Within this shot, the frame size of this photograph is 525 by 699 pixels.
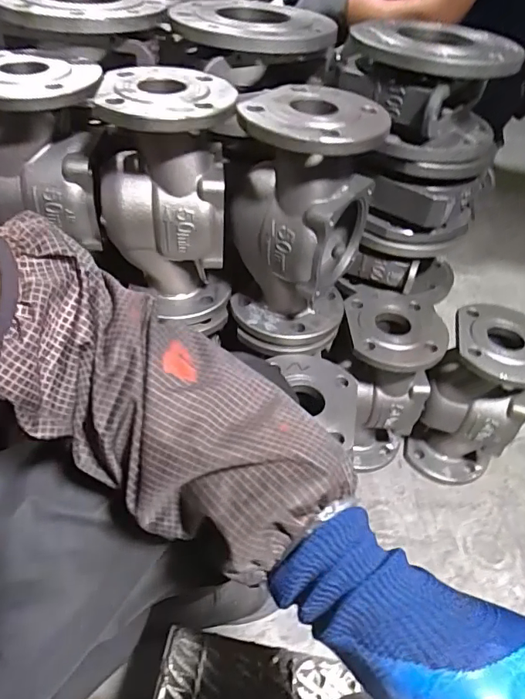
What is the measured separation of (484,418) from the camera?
718 millimetres

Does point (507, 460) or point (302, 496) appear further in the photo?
point (507, 460)

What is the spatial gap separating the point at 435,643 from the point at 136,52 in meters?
0.674

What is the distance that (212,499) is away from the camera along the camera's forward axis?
8.72 inches

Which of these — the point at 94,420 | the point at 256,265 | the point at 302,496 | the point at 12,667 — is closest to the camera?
the point at 302,496

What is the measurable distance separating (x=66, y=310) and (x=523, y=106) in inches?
52.98

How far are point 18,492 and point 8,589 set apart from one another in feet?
0.179

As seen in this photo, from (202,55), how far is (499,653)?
0.624m

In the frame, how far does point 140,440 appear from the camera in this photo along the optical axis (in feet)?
0.763

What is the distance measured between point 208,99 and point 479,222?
44.80 inches

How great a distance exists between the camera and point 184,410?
0.759ft

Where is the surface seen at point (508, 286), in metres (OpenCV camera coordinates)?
(0.620, -0.159, 1.215)

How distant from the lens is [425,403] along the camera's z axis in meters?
0.737

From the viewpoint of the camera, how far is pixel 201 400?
235 mm

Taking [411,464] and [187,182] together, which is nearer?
[187,182]

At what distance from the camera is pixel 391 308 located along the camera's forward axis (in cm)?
71.1

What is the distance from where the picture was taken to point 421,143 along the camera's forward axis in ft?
1.959

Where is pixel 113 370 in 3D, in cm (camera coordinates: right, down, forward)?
(-7.3, 1.0, 23.8)

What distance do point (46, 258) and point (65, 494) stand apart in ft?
0.468

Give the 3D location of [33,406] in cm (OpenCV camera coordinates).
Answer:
(-10.8, 2.7, 22.8)

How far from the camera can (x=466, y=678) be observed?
0.171 metres

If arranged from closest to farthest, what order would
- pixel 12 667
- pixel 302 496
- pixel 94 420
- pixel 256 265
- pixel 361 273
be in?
pixel 302 496, pixel 94 420, pixel 12 667, pixel 256 265, pixel 361 273

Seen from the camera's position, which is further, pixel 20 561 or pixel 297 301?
pixel 297 301
